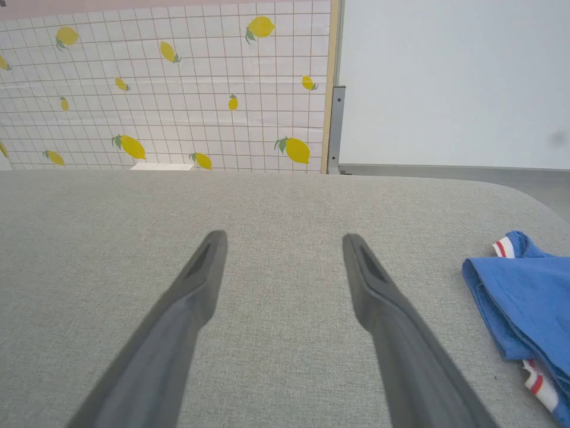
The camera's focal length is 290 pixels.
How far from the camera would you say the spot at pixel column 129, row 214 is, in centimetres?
Somewhere near 35.4 centimetres.
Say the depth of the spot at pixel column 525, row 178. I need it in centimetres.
It's roughly 106.7 centimetres from the lens.
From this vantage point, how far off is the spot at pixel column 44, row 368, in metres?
I'd estimate 0.204 metres.
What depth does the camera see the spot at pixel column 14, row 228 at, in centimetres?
Estimated at 33.3 centimetres.
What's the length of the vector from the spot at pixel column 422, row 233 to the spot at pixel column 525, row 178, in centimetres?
Close to 102.2 centimetres.
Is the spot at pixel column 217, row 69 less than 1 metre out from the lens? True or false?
true
